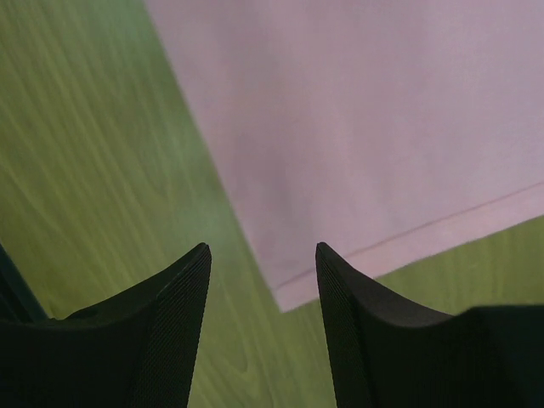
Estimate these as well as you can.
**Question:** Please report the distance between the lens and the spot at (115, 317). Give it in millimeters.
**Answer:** 71 millimetres

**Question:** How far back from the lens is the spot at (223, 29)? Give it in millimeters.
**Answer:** 178 millimetres

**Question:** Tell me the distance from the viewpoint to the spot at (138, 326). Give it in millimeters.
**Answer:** 72 millimetres

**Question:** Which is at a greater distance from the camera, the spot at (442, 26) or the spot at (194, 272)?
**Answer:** the spot at (442, 26)

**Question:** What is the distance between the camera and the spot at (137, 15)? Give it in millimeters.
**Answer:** 174 millimetres

